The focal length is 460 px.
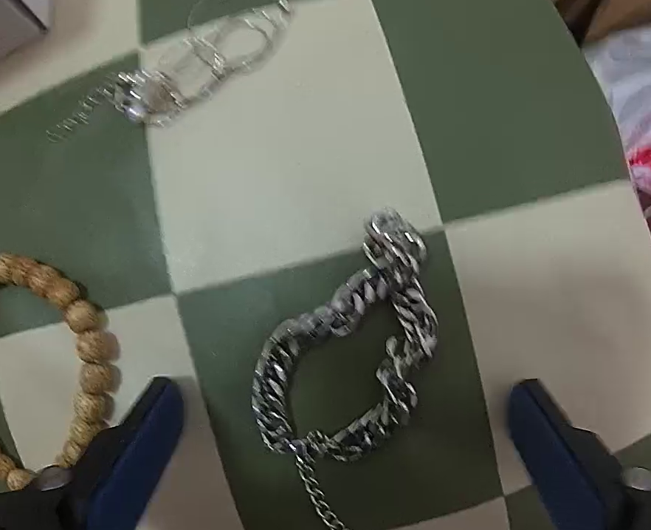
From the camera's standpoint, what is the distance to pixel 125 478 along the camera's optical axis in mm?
76

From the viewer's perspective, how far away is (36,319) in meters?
0.118

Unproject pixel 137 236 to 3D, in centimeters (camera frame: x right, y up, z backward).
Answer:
(-5.2, 0.8, -11.8)

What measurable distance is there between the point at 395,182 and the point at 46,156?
0.352 feet

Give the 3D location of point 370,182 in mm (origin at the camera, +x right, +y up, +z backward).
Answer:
(11, 21, -117)

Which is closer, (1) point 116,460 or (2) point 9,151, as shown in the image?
(1) point 116,460

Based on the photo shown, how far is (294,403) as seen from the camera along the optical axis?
0.114 m

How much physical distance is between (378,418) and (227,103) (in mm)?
94

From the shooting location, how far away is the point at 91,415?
109 millimetres

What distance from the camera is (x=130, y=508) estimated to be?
76 mm

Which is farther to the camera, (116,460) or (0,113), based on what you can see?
(0,113)

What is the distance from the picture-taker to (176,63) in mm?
122

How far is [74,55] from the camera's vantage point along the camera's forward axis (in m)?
0.124

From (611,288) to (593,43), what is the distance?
50.6 cm

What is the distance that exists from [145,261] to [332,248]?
5.1 cm

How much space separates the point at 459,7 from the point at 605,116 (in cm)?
5.6

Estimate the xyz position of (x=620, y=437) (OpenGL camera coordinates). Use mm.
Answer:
(87, -52, -108)

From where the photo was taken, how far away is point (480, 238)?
0.114 metres

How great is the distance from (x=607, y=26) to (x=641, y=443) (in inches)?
20.73

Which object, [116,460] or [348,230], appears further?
[348,230]

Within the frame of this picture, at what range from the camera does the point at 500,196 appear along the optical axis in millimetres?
115
